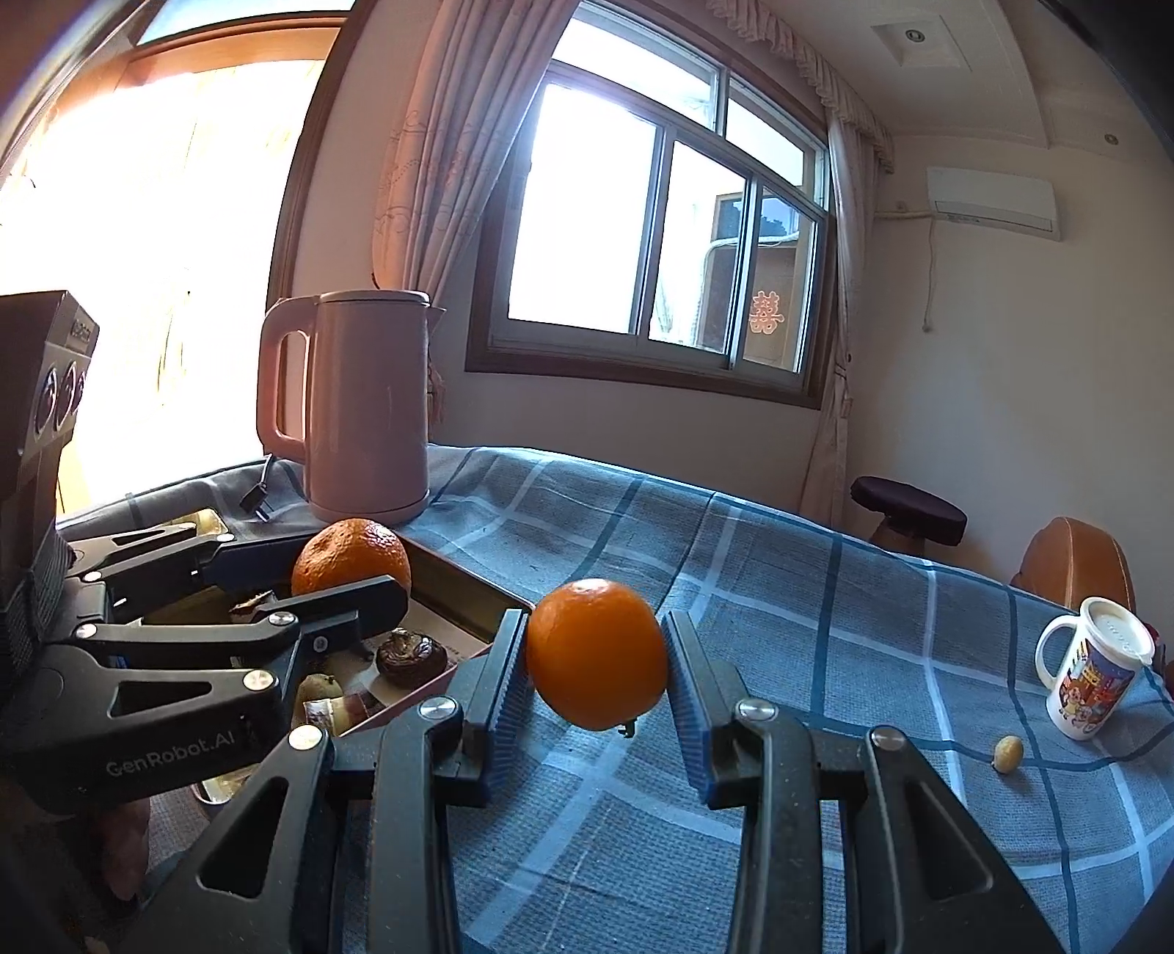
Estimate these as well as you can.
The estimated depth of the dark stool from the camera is 1559 millimeters.
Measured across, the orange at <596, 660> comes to 33 millimeters.
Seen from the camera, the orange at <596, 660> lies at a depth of 100 millimeters.
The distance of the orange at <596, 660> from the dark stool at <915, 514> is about 2003 millimeters.
